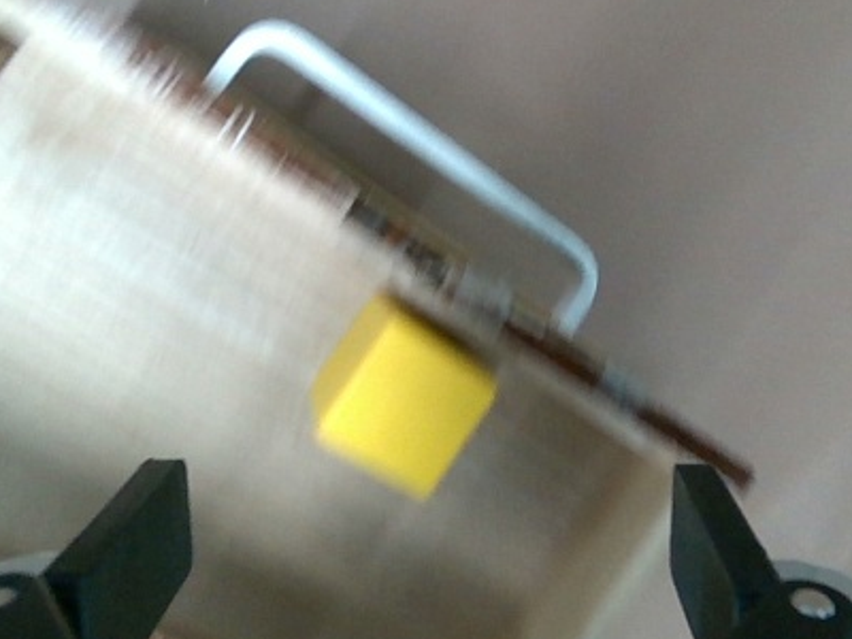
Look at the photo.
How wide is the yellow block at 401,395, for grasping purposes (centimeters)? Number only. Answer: 6
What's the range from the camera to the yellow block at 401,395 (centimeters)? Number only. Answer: 30
